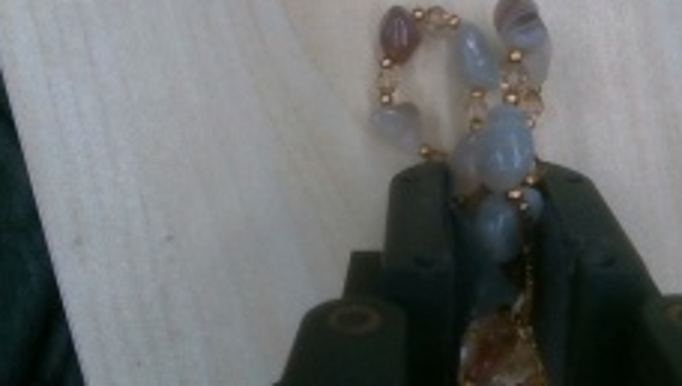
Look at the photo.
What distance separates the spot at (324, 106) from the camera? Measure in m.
approx. 0.111m
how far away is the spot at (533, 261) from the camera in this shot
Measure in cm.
approx. 8.6cm
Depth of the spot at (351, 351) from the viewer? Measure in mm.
approx. 65mm
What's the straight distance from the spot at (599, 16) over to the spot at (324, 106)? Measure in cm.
approx. 4.9cm
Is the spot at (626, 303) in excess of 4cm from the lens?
yes
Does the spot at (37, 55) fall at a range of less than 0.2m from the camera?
yes
